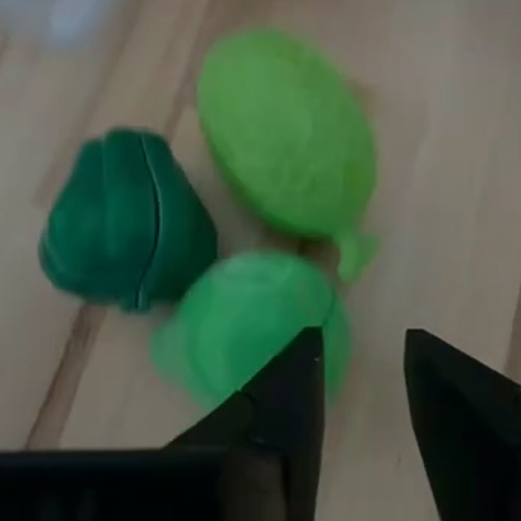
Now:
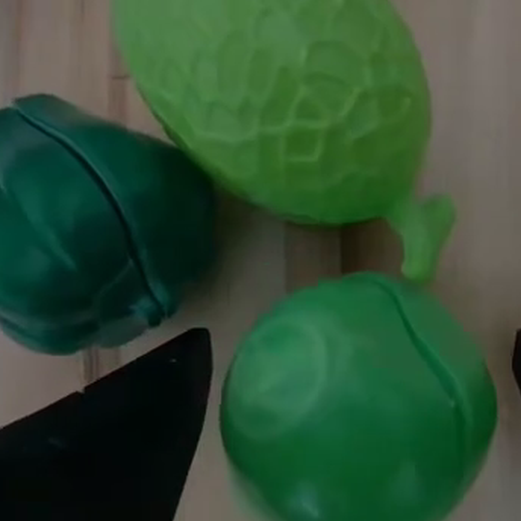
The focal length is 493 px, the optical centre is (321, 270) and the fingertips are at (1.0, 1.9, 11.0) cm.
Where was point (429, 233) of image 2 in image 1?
[359, 250]
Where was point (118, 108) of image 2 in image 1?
[173, 121]
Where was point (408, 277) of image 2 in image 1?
[339, 275]
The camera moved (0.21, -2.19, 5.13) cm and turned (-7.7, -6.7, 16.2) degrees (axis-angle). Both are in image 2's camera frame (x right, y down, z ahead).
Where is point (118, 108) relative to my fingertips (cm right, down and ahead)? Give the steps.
Match in image 1: (173, 121)
Lens distortion: small
Corrected for the turn = (173, 121) rotated by (7.7, 6.7, -16.2) degrees = (183, 93)
Disparity in x = 183 - 118 = 65 px
Pixels from centre = 183 - 321 = -138 px
Depth = (focal length * move right - pixels from centre * move ahead) / disparity = (493 * 0.21 - (-138) * 5.13) / 65 = (103.53 - (-707.94)) / 65 = 811.47 / 65 = 12.5 cm
Right of the camera = (x - centre x) * depth / focal length = (118 - 321) * 12.5 / 493 = -5.1 cm
Down from the camera = (y - centre y) * depth / focal length = (108 - 270) * 12.5 / 493 = -4.1 cm
Offset = (right, down, depth) - fingertips = (-5.1, -4.1, 12.5) - (1.0, 1.9, 11.0) = (-6.1, -6.0, 1.5) cm
Between the fingers? no
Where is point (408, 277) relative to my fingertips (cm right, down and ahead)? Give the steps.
Match in image 1: (339, 275)
Lens distortion: small
Corrected for the turn = (339, 275) rotated by (7.7, 6.7, -16.2) degrees = (388, 195)
Disparity in y = 195 - 277 = -82 px
Pixels from centre = 195 - 270 = -75 px
Depth = (focal length * move down - pixels from centre * move ahead) / disparity = (493 * (-2.19) - (-75) * 5.13) / (-82) = (-1079.67 - (-384.75)) / (-82) = -694.92 / (-82) = 8.5 cm
Right of the camera = (x - centre x) * depth / focal length = (408 - 321) * 8.5 / 493 = 1.5 cm
Down from the camera = (y - centre y) * depth / focal length = (277 - 270) * 8.5 / 493 = 0.1 cm
Offset = (right, down, depth) - fingertips = (1.5, 0.1, 8.5) - (1.0, 1.9, 11.0) = (0.5, -1.8, -2.5) cm
Between the fingers? no
